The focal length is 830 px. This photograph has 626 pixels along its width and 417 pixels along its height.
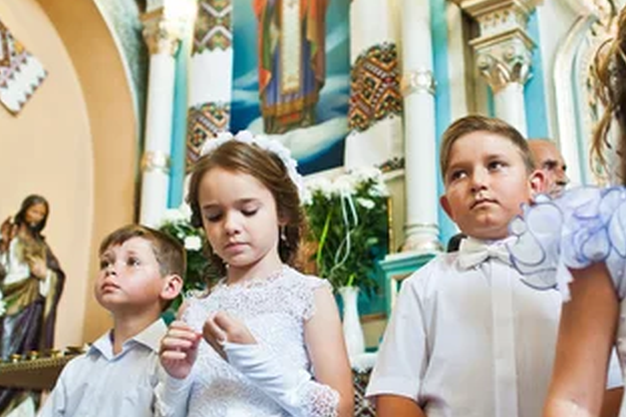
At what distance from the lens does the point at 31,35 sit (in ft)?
17.0

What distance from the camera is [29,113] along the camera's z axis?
198 inches

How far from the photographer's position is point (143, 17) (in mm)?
5145

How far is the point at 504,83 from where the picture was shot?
3317mm

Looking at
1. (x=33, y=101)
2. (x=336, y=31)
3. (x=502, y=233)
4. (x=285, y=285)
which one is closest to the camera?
(x=502, y=233)

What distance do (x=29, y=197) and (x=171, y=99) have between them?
0.97 m

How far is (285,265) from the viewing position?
1836 mm

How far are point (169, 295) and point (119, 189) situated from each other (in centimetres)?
298

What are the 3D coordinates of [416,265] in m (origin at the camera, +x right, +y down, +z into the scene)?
(0.41, 0.23, 3.27)

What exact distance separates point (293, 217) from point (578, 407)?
42.5 inches

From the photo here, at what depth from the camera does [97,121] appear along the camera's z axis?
522 centimetres

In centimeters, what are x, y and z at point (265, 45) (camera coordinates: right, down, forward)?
(-25, -89, 461)

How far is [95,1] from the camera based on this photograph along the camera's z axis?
16.6 feet

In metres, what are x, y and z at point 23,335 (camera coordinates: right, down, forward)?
(-1.38, 0.62, 4.16)

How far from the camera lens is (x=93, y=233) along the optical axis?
16.5 ft

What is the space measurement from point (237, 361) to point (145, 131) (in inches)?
146

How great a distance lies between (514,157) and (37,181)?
13.2ft

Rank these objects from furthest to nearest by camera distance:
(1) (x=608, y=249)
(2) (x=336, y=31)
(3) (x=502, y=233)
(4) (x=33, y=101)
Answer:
1. (4) (x=33, y=101)
2. (2) (x=336, y=31)
3. (3) (x=502, y=233)
4. (1) (x=608, y=249)

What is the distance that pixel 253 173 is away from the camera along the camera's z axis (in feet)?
5.66

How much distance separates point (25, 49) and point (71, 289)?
1433mm

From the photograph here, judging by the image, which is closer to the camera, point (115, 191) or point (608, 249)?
point (608, 249)

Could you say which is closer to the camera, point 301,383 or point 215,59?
point 301,383

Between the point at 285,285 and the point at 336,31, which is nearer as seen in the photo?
the point at 285,285
